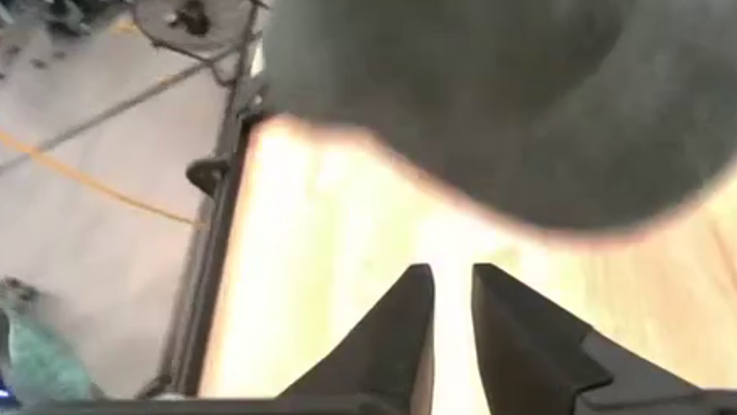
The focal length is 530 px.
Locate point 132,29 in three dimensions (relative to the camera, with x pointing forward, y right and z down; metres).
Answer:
(3.977, -1.775, -1.337)

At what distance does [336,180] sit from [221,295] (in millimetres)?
183

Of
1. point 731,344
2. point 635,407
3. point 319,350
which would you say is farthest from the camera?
point 319,350

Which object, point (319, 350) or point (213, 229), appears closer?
point (319, 350)

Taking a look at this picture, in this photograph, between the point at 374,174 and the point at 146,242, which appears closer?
the point at 374,174

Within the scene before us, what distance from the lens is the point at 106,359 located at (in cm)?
212.1

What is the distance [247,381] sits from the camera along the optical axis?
51.9 cm

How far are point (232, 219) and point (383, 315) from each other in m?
0.603

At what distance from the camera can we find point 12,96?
4.832 meters

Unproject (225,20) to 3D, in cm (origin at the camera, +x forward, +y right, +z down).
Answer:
(256.5, -69.4, -91.6)

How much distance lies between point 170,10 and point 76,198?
1.222 metres

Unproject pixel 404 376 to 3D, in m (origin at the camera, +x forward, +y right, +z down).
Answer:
(0.062, 0.004, 0.020)

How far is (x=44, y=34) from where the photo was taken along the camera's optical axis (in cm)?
482.4

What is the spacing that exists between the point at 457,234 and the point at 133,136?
2.991m

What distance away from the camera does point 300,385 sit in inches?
2.48

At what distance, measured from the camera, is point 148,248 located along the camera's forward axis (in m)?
2.346

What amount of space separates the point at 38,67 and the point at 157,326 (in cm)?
397.8

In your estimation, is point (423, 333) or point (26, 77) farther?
point (26, 77)

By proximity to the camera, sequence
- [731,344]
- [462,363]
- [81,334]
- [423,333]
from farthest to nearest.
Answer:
1. [81,334]
2. [462,363]
3. [731,344]
4. [423,333]

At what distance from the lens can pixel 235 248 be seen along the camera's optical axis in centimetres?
62.9

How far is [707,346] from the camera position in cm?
32.1

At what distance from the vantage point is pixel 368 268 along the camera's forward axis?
0.504m

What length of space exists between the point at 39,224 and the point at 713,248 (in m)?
3.456
